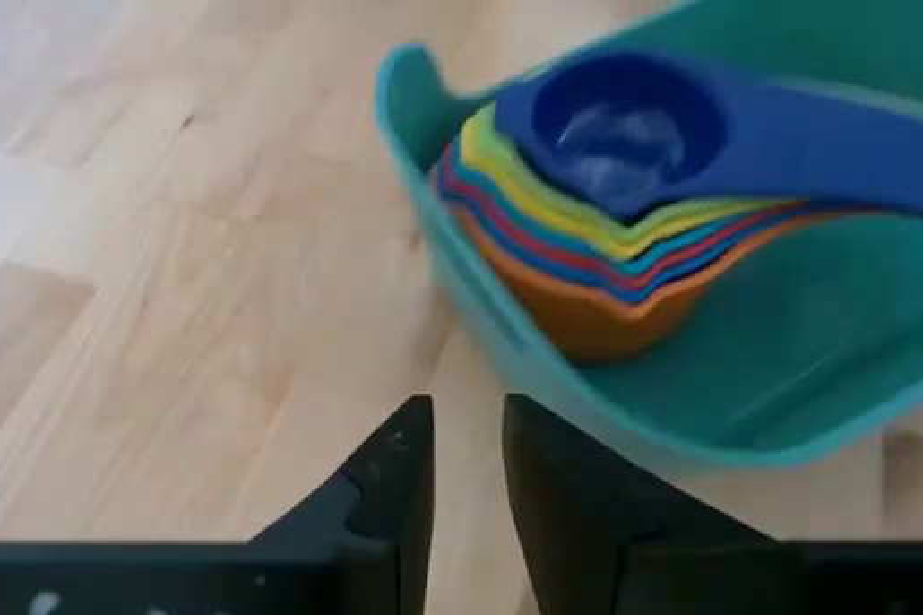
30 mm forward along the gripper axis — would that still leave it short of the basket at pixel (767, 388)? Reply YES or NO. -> YES
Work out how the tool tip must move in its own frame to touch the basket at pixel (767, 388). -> right 104 mm, down 26 mm and forward 71 mm
